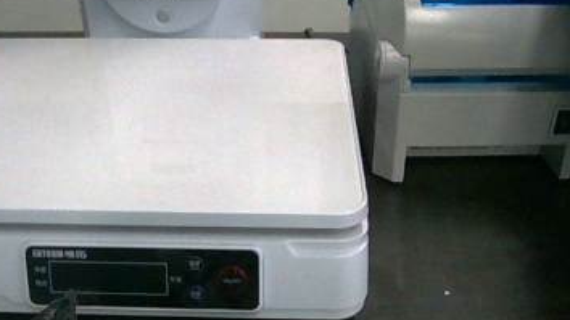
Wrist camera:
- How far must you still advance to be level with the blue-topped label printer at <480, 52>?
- 392 mm
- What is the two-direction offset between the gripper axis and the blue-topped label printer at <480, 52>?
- 141 mm to the right, 97 mm down
